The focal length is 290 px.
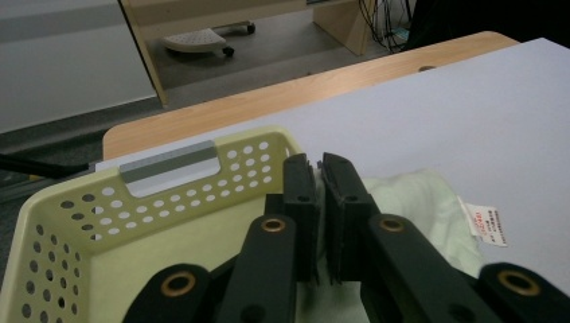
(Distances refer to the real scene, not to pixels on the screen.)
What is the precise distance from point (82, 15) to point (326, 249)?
52.19 inches

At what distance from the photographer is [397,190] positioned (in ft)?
0.383

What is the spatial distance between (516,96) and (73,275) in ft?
1.933

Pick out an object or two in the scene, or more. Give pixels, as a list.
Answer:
- cloth [416, 202]

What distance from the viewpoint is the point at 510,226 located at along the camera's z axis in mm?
289

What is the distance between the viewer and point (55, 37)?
1049mm

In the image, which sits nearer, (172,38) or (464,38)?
(464,38)

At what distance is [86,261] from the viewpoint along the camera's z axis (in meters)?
0.257

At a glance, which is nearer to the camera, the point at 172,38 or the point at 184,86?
the point at 184,86

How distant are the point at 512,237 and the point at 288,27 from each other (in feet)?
6.503

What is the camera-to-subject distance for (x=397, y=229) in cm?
7.0

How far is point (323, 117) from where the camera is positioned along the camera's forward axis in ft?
1.335

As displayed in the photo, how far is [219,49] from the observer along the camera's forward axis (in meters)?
1.682

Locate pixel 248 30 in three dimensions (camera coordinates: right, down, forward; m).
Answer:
(-0.247, -0.865, 1.918)

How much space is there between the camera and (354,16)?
1647mm

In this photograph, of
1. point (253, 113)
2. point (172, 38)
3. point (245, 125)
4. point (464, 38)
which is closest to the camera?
point (245, 125)

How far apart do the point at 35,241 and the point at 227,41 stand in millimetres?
1866

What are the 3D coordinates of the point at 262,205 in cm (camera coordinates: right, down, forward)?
(-2.4, 4.5, 30.5)
